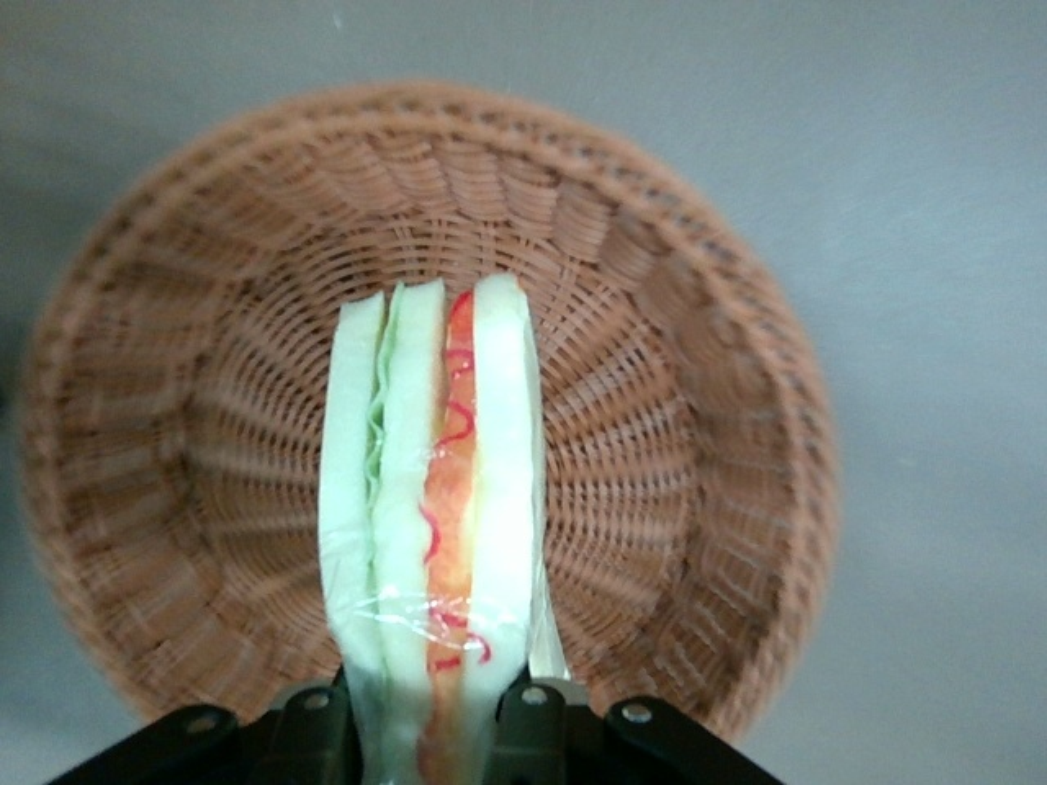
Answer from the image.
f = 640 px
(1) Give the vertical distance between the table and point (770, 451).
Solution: Roughly 4.5 centimetres
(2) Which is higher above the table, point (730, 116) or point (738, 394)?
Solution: Point (738, 394)
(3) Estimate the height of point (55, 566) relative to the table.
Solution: Roughly 4.9 centimetres
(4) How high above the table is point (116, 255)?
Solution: Roughly 4.9 centimetres
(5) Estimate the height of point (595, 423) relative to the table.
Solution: Roughly 1.7 centimetres
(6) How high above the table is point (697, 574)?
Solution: Roughly 2.0 centimetres
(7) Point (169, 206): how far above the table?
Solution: Roughly 4.9 centimetres
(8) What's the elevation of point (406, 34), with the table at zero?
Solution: Roughly 0.0 centimetres
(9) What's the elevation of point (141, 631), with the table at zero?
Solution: Roughly 3.9 centimetres
